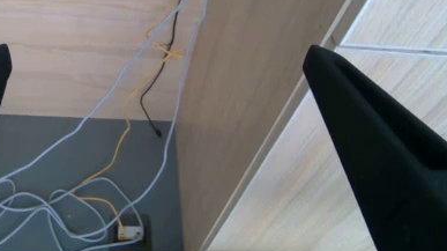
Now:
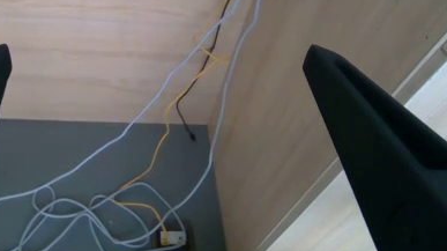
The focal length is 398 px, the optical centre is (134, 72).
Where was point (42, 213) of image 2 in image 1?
[1, 206]
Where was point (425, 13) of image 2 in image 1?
[321, 2]
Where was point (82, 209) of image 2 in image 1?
[41, 203]
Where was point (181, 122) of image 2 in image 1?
[146, 118]
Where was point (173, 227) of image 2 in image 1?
[131, 222]
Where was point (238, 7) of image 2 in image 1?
[192, 2]
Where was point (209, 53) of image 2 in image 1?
[164, 48]
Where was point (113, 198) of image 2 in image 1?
[73, 192]
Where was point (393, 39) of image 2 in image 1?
[299, 29]
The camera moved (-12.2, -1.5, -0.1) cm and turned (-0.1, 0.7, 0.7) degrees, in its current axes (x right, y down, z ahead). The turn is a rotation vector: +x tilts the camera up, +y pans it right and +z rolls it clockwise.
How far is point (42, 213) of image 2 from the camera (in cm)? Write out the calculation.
In image 1: (1, 206)
Lens distortion: small
Corrected for the turn = (1, 206) rotated by (0.1, -0.7, -0.7) degrees = (-3, 207)
Disparity in x = -3 − 42 = -45 px
Pixels from centre = -3 − 134 = -137 px
Depth = (focal length × move right − pixels from centre × move ahead) / disparity = (398 × (-12.2) − (-137) × (-0.1)) / (-45) = (-4855.6 − 13.7) / (-45) = -4869.3 / (-45) = 108.2 cm
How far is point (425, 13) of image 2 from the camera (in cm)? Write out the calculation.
In image 1: (321, 2)
Lens distortion: small
Corrected for the turn = (321, 2) rotated by (0.1, -0.7, -0.7) degrees = (314, -1)
Disparity in x = 314 − 425 = -111 px
Pixels from centre = 314 − 134 = 180 px
Depth = (focal length × move right − pixels from centre × move ahead) / disparity = (398 × (-12.2) − 180 × (-0.1)) / (-111) = (-4855.6 − (-18)) / (-111) = -4837.6 / (-111) = 43.6 cm
